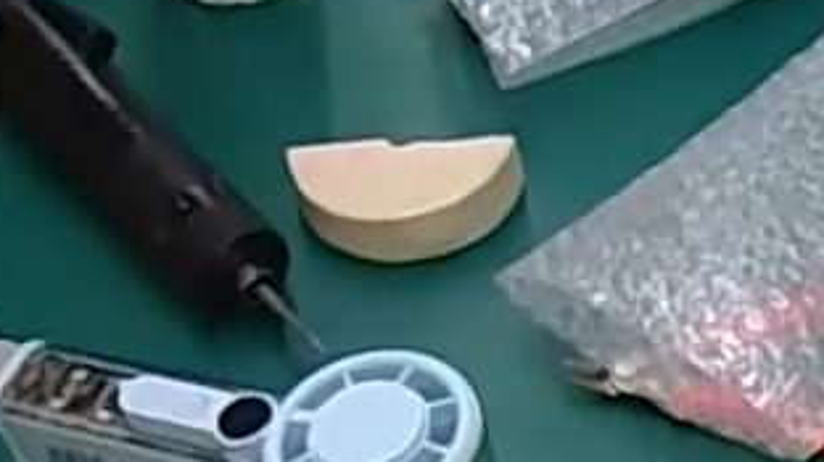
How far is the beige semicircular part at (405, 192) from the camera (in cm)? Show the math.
Edge pixels: (298, 201), (523, 192)
Real size ≈ 7.6 cm
Size in the image = √((523 - 298)² + (201 - 192)²) = 225 px
Focal length ≈ 1540 px
Distance from the camera = focal length · real size / size in the image = 1540 · 7.6 / 225 = 52.0 cm
